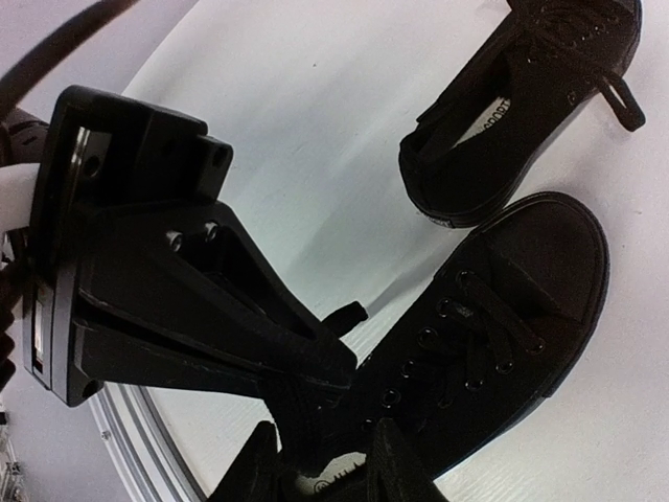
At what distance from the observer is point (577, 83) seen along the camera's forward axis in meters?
0.148

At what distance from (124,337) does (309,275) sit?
170 millimetres

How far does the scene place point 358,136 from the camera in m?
0.256

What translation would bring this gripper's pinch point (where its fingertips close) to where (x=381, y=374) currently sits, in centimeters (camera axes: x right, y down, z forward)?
(2.3, 0.7, 6.9)

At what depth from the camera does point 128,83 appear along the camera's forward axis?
49.9cm

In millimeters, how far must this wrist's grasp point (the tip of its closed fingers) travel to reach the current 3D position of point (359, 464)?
118

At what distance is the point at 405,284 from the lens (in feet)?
0.711

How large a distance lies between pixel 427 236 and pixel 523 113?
9.5 cm

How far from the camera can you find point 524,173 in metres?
0.196

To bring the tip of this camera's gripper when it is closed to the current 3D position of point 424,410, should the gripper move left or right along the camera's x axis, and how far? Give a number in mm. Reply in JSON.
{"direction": "right", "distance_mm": 42}

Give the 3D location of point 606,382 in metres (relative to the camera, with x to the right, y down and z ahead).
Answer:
(0.155, 0.072, 0.149)

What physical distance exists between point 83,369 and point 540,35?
0.794 feet

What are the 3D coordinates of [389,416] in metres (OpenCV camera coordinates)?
(0.028, 0.074, 0.149)

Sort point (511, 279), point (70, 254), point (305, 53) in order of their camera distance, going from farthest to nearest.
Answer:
point (305, 53) → point (511, 279) → point (70, 254)

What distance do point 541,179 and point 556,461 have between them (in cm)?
16.7

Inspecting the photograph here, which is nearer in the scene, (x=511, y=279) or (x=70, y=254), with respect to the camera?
(x=70, y=254)

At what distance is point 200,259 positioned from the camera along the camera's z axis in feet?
0.363

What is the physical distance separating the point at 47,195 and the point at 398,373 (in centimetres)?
15.4

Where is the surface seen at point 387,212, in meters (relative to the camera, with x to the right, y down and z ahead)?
(0.040, -0.026, 0.233)

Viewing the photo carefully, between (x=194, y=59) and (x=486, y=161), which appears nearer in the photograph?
(x=486, y=161)

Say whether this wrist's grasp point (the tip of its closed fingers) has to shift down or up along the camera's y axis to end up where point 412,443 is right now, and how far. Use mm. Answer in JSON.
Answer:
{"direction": "down", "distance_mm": 40}

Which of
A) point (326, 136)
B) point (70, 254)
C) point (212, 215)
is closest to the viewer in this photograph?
point (70, 254)

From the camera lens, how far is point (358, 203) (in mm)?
244

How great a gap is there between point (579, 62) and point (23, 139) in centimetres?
25.5

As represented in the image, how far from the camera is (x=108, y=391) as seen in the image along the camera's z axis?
314 mm

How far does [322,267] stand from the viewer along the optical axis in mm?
245

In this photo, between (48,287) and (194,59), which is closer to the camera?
(48,287)
